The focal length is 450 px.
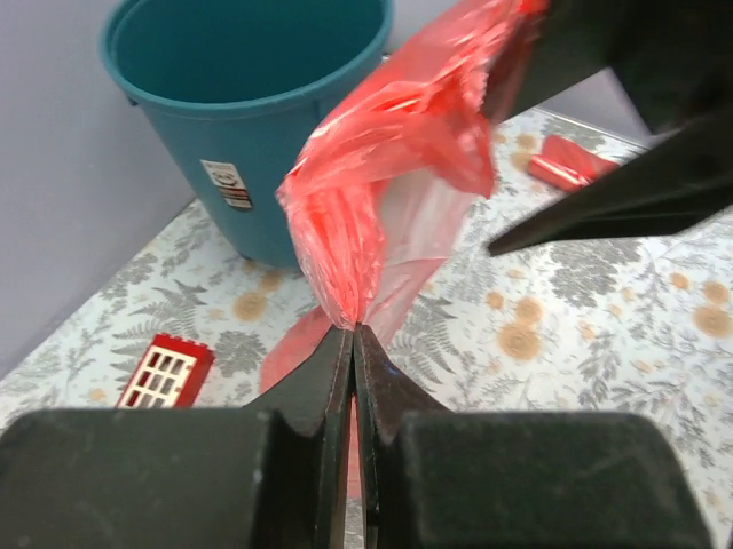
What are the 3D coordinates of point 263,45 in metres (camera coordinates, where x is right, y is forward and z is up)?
(-0.104, 0.497, 0.261)

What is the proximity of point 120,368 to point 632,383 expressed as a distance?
563 mm

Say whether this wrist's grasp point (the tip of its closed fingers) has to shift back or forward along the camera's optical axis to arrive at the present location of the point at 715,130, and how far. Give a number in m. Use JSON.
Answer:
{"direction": "back", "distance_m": 0.029}

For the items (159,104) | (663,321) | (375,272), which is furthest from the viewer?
(663,321)

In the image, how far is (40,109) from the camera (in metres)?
0.434

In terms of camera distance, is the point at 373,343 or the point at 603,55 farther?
the point at 603,55

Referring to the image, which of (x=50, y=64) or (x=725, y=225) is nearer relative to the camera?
(x=50, y=64)

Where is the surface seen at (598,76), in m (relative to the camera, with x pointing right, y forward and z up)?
(0.356, 0.656, 0.299)

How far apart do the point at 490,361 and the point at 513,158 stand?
314mm

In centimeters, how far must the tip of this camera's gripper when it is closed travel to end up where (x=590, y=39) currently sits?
13.7

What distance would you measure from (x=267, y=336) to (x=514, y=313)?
28.7 cm

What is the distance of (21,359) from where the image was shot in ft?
1.724

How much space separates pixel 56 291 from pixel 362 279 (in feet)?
1.748

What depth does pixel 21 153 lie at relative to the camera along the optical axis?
436 mm

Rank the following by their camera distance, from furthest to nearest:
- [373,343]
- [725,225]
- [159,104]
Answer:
[725,225]
[159,104]
[373,343]

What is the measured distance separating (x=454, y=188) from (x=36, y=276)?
0.527m

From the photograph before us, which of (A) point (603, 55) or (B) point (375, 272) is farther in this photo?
(A) point (603, 55)

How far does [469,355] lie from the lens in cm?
49.6

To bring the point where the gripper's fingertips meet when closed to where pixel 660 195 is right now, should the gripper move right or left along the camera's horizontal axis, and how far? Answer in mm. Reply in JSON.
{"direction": "right", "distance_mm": 93}

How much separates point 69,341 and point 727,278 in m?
0.788

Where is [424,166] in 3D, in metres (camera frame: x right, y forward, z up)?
(0.023, 0.152, 0.038)

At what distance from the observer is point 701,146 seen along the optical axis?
4.84 inches

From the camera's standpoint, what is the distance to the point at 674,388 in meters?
0.465

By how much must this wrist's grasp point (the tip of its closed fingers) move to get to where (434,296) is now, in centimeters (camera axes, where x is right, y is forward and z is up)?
(9.3, 38.5, -0.4)

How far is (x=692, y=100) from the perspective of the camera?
15.4 cm

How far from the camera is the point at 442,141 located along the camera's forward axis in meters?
0.152

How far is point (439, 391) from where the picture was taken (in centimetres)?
47.7
